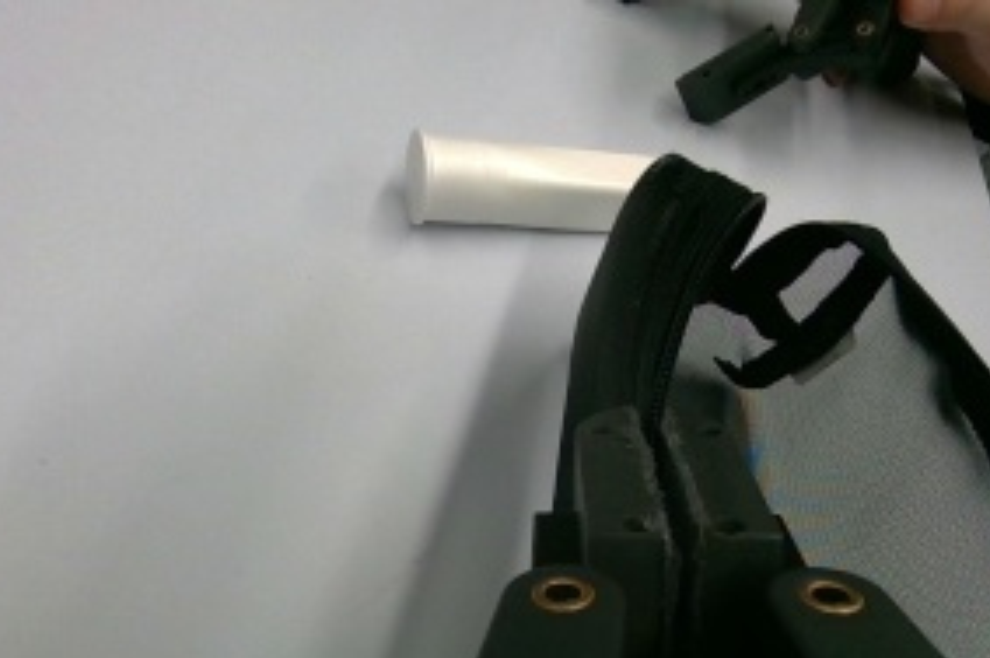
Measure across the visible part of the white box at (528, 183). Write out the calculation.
Real span ≈ 2.5 cm
Edge pixels: (523, 230), (532, 147)
Span in the image = √((532 - 523)² + (230 - 147)²) = 83 px
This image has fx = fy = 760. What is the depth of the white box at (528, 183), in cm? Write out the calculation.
Depth = focal length × real span / span in the image = 760 × 2.5 / 83 = 22.9 cm
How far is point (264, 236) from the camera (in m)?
0.213
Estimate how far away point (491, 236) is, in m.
0.238
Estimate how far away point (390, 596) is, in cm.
16.9
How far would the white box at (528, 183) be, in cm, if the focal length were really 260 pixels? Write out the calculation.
Depth = focal length × real span / span in the image = 260 × 2.5 / 83 = 7.8 cm
